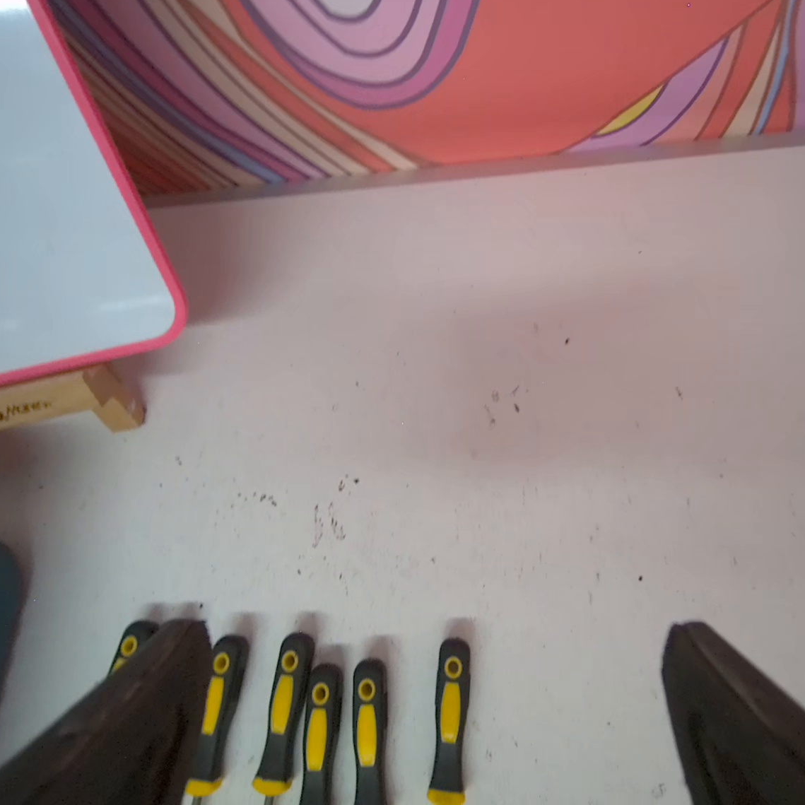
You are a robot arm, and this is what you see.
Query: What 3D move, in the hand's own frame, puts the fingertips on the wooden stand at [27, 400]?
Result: left 23.4 cm, down 3.8 cm, forward 16.5 cm
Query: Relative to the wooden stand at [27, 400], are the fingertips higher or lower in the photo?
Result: lower
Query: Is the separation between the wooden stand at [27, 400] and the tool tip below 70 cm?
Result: yes
